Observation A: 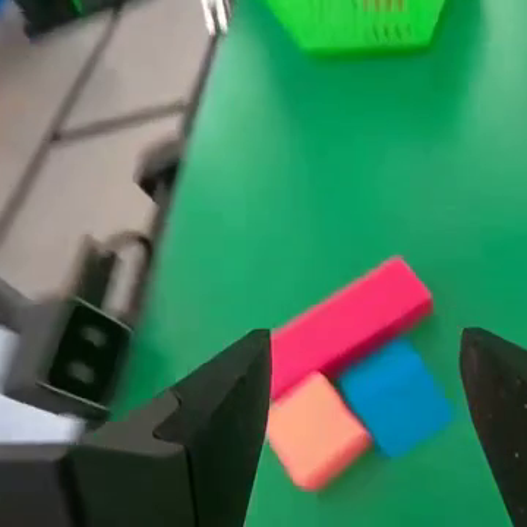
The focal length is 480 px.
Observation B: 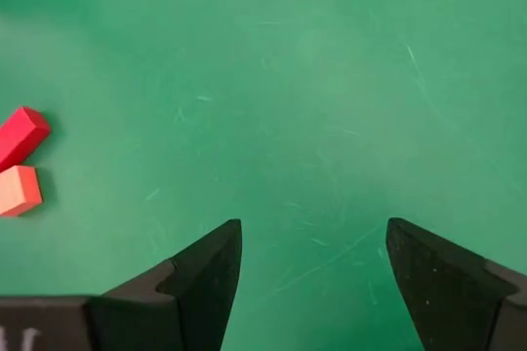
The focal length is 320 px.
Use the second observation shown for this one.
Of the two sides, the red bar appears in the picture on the left.
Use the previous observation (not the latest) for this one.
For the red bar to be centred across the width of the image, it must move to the left.
